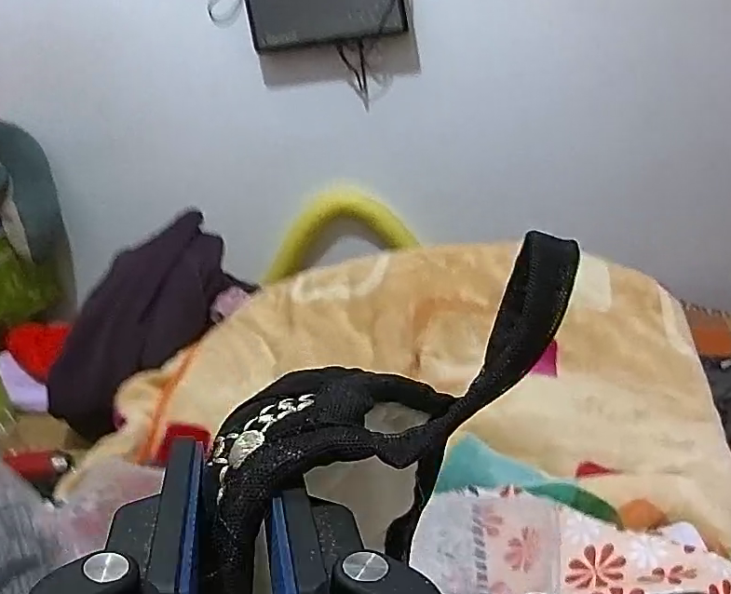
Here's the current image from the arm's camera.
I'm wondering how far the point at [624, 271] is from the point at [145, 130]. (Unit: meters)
Approximately 1.34 m.
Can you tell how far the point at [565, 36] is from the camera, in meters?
I'd say 1.32 m.
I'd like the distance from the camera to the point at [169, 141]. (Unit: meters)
Roughly 1.55 m.
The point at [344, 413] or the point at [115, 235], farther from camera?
The point at [115, 235], I'd say.
